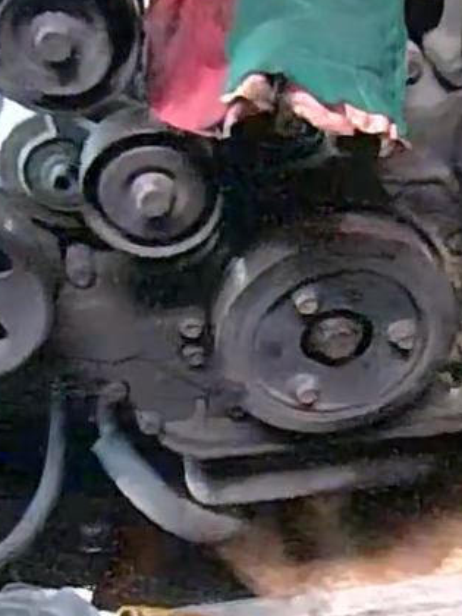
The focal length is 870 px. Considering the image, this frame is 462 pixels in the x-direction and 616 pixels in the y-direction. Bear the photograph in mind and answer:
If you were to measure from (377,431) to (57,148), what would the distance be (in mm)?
292

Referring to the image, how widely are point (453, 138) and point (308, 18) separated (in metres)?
0.150

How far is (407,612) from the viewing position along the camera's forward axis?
1.656 ft

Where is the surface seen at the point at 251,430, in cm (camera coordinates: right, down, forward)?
(1.6, 8.8, 62.5)

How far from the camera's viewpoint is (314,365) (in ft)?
1.843

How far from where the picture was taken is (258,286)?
52.3cm

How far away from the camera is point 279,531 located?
38.13 inches

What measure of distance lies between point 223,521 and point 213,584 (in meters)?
0.270

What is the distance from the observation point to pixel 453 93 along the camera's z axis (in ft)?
1.642

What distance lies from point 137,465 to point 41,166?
0.278 m

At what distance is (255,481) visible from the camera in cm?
66.9

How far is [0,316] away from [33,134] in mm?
104

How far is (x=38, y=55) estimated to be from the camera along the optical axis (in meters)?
0.424

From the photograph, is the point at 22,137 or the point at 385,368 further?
the point at 385,368

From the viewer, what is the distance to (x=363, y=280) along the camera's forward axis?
1.735 ft

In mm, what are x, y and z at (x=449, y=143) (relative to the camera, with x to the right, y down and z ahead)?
(130, -97, 512)

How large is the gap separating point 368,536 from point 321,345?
513 mm

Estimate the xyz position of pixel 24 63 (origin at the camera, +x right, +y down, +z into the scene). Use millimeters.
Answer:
(-93, -111, 426)

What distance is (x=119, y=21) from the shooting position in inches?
16.46
